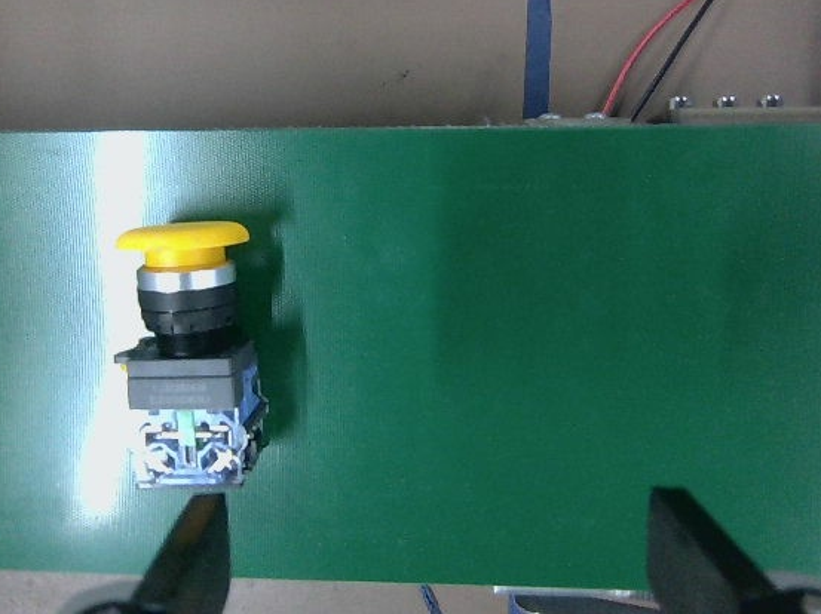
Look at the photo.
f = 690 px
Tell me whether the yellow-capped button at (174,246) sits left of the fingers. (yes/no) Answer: yes
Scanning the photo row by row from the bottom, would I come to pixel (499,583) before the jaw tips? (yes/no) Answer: yes
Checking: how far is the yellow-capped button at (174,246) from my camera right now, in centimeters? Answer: approximately 20.3 cm
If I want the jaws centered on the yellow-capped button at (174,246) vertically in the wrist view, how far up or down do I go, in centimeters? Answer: up by 5.6 cm
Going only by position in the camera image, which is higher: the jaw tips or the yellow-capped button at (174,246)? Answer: the yellow-capped button at (174,246)
